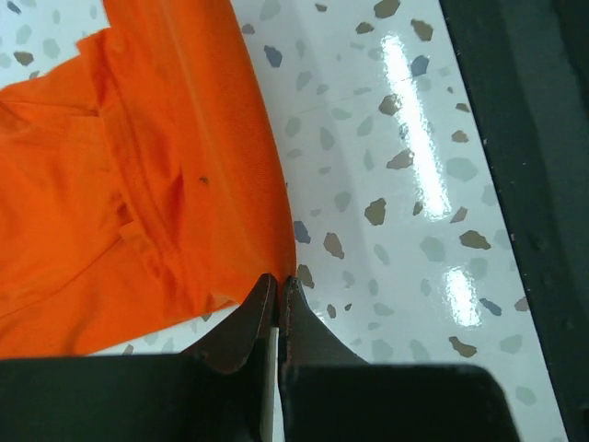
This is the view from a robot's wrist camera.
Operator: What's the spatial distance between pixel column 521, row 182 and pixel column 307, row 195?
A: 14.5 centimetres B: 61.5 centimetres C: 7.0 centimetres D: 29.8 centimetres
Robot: A
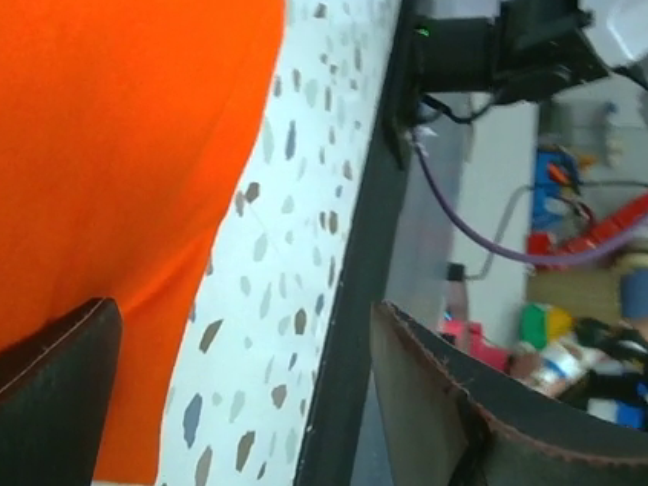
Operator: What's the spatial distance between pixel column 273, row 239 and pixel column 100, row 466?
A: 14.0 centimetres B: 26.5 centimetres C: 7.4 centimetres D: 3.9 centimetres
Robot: A
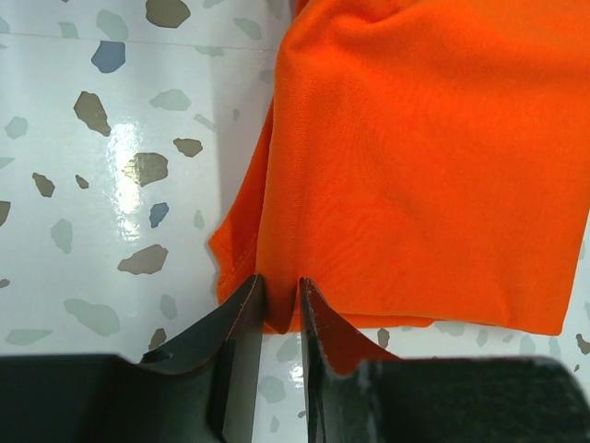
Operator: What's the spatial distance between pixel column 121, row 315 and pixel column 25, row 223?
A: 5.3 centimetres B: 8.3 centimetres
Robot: A
